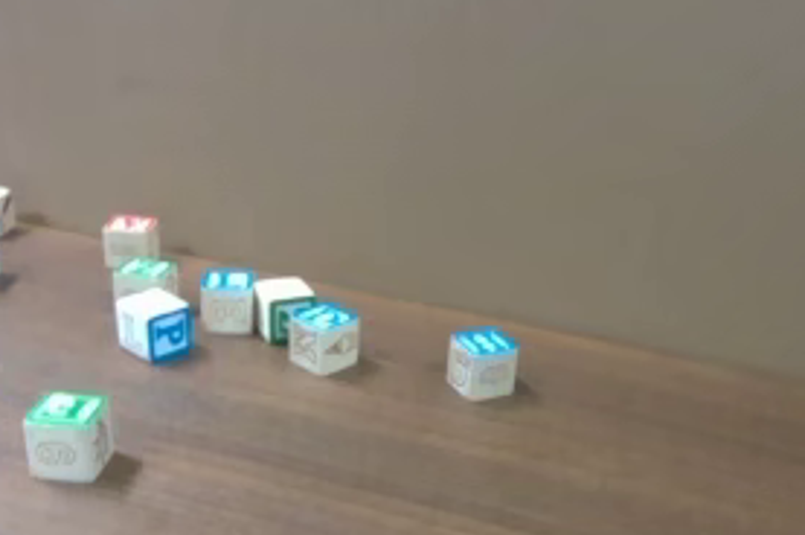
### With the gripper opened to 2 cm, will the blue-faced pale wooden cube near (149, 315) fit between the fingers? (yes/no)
No

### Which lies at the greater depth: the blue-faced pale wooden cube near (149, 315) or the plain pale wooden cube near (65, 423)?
The blue-faced pale wooden cube

